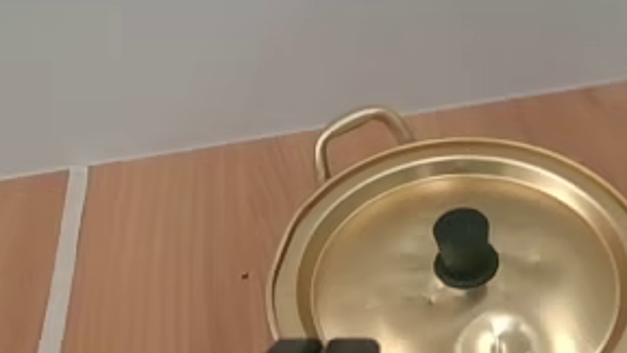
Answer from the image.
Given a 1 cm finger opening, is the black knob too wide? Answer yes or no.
yes
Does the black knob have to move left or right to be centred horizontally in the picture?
left
